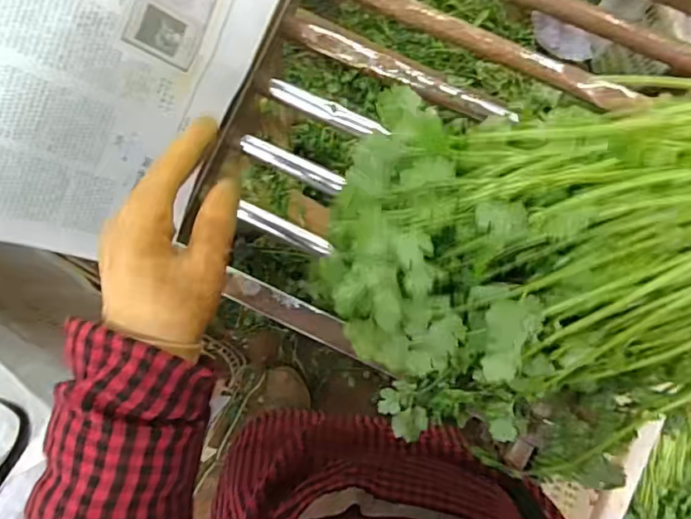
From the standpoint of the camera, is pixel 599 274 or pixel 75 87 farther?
pixel 75 87

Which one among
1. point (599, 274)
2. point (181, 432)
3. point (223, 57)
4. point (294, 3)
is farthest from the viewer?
point (294, 3)

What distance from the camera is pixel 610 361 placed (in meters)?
0.316

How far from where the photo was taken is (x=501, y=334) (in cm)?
29.9

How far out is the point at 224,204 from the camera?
33.4 cm

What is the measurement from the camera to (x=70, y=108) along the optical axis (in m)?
0.412

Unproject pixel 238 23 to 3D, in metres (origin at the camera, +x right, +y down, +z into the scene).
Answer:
(-0.089, -0.191, 0.461)

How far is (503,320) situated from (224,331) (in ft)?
3.410

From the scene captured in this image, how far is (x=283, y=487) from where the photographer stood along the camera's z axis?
1.815 feet

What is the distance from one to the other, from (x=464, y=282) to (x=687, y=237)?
105mm

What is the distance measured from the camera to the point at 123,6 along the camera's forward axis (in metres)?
0.409

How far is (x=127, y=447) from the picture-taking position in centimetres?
29.9

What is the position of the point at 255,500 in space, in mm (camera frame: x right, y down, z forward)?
(-89, 236, 533)

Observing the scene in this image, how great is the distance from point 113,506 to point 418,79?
1.414 feet

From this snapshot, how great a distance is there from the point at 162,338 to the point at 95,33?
246 mm

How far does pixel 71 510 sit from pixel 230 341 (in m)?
0.986

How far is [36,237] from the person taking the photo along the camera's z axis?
47.8 centimetres

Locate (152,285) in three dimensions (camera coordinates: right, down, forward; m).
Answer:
(-0.108, 0.015, 0.304)

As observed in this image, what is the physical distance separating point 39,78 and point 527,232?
34.9 cm

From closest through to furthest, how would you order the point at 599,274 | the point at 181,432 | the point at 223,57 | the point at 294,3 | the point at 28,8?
the point at 599,274 → the point at 181,432 → the point at 28,8 → the point at 223,57 → the point at 294,3

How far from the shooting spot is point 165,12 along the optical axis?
427 millimetres

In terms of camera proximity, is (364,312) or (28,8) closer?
(364,312)

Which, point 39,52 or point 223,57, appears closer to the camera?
point 39,52
